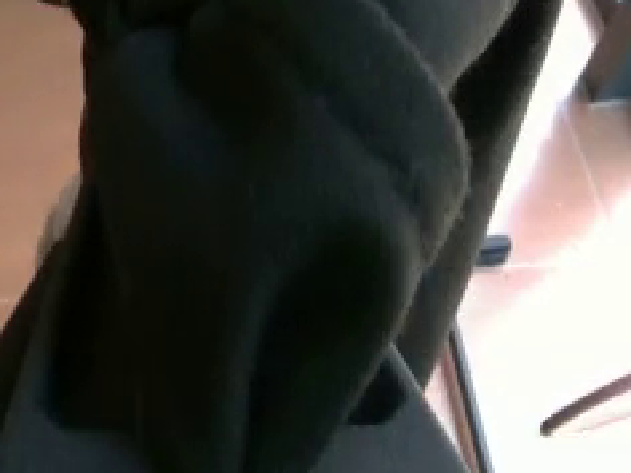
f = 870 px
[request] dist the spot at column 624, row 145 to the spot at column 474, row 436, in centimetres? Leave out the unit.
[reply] 56
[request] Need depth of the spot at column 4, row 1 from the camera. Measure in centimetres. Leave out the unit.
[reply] 157
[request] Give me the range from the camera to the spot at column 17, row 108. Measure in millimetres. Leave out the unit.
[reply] 1453
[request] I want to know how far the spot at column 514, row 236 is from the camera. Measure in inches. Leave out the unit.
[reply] 56
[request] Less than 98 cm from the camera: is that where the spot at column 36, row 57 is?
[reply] No
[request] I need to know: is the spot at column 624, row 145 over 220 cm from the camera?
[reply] No
